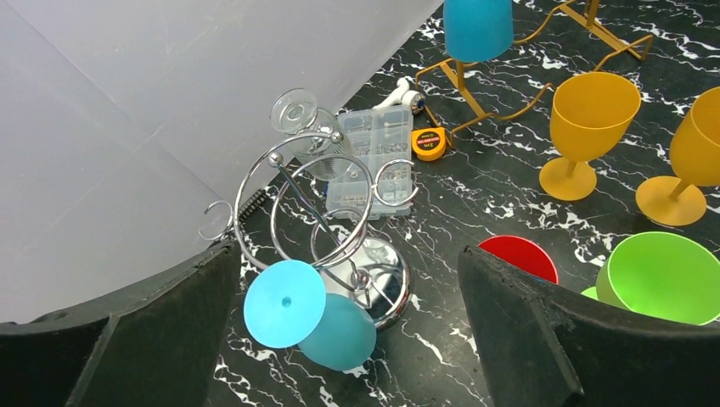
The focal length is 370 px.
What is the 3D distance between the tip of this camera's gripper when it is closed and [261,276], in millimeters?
202

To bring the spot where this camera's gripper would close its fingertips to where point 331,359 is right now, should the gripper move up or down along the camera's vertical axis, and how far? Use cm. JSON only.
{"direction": "down", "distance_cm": 14.4}

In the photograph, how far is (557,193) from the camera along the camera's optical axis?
531mm

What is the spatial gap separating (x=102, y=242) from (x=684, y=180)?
0.759 m

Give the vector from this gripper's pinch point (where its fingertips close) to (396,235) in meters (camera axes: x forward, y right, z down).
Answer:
(0.428, 0.071, 0.027)

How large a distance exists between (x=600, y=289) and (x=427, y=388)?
24.3 cm

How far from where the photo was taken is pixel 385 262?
0.546 meters

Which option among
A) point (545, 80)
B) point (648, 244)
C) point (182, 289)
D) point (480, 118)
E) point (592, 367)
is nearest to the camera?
point (592, 367)

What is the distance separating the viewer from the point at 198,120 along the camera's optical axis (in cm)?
54.6

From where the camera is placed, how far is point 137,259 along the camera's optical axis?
0.586 m

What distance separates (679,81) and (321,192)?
59.3 cm

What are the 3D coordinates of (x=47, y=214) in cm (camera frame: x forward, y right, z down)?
(46.4, -39.1, 0.9)

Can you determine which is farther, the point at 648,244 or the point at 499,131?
the point at 499,131

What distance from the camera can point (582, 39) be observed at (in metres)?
0.650

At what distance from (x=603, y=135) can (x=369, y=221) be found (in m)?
0.337

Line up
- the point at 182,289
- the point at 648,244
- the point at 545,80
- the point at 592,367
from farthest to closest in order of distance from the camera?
the point at 545,80, the point at 648,244, the point at 182,289, the point at 592,367

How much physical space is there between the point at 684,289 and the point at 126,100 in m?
0.644

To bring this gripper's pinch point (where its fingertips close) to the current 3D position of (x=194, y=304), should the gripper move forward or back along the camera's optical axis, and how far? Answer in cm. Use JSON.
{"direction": "back", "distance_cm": 4.1}

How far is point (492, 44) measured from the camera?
447 mm

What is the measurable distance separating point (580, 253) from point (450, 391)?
0.819 feet

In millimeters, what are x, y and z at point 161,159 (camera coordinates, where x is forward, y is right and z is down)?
(535, -281, -69)

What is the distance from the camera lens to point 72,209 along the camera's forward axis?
0.482m

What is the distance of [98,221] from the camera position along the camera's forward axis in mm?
514

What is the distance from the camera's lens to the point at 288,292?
12.51 inches

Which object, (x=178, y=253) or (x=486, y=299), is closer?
(x=486, y=299)

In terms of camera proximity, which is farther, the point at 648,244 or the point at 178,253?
the point at 178,253

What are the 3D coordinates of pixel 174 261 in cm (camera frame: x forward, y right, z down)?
(64.1, -31.4, 9.6)
